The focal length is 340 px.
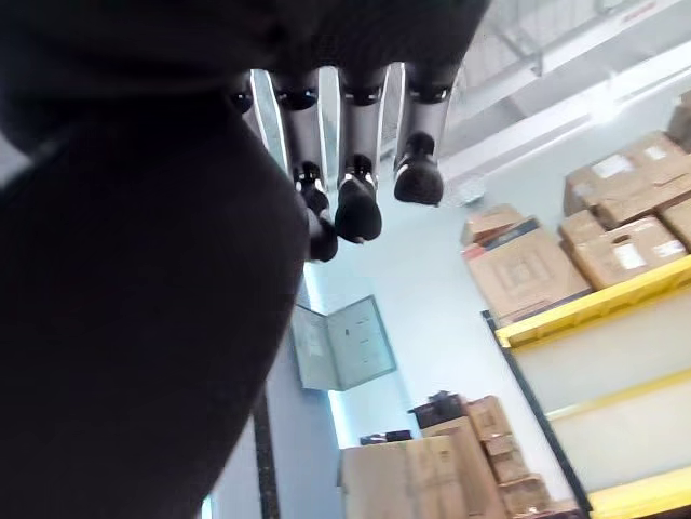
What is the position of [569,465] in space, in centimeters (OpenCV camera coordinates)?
(80.9, 63.7, 114.5)

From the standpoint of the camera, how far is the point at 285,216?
0.071 m

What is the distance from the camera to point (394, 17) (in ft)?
0.199

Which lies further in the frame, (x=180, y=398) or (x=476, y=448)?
(x=476, y=448)

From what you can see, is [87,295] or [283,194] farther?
[283,194]

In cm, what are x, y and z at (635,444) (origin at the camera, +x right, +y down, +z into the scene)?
(111.7, 61.6, 123.1)

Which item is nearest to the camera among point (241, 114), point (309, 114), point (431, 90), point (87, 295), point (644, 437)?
point (87, 295)

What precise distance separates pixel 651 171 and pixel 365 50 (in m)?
1.563

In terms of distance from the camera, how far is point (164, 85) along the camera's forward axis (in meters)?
0.051

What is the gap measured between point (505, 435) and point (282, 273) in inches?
63.71

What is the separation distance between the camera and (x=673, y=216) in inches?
42.74

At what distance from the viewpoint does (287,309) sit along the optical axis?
7.8cm

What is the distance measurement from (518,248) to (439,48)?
4.973 feet

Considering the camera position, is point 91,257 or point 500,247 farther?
point 500,247

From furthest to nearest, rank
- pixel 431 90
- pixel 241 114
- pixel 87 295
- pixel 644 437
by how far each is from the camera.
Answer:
1. pixel 644 437
2. pixel 431 90
3. pixel 241 114
4. pixel 87 295

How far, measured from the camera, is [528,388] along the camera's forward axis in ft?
4.325

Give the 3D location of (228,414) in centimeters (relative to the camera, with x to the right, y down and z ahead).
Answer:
(-2.0, 2.8, 6.8)

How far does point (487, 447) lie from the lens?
4.470ft

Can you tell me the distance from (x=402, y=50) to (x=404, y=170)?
0.168 feet

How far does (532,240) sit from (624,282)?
353mm

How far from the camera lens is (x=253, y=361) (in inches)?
2.68

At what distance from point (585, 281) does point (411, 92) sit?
1.429 metres

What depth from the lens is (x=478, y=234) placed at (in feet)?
4.898
